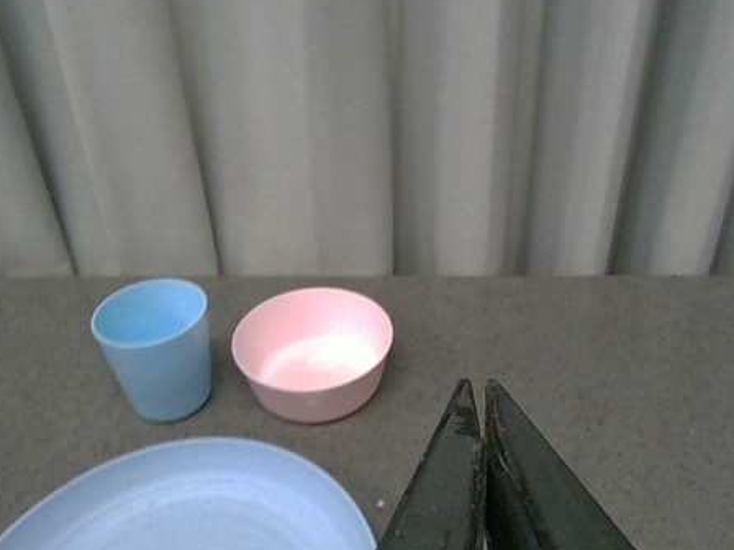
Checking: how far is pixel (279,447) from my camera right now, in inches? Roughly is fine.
18 in
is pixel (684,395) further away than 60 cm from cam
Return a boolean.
false
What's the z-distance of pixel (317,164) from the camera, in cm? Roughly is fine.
57 cm
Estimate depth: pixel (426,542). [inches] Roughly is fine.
3 in
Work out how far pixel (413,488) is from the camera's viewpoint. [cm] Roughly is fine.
8 cm
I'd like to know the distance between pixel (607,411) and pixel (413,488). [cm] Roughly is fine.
44 cm
